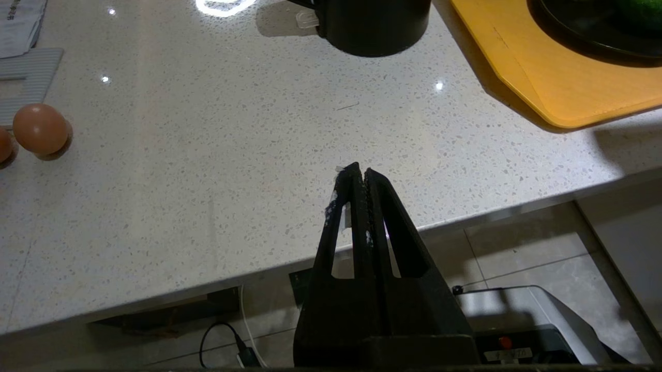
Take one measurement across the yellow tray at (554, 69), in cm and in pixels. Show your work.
Physical size ≈ 18.9 cm
Edge pixels: (466, 26), (639, 111)
Size in pixels = √((639 − 466)² + (111 − 26)²) = 193 px
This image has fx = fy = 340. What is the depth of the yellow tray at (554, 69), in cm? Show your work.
Distance from the camera = focal length × physical size ÷ size in pixels = 340 × 18.9 ÷ 193 = 33.3 cm
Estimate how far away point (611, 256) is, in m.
0.995
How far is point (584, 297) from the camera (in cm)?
103.8
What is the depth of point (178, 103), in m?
0.382
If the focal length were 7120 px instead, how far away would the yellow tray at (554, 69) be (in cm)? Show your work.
Distance from the camera = focal length × physical size ÷ size in pixels = 7120 × 18.9 ÷ 193 = 697.2 cm
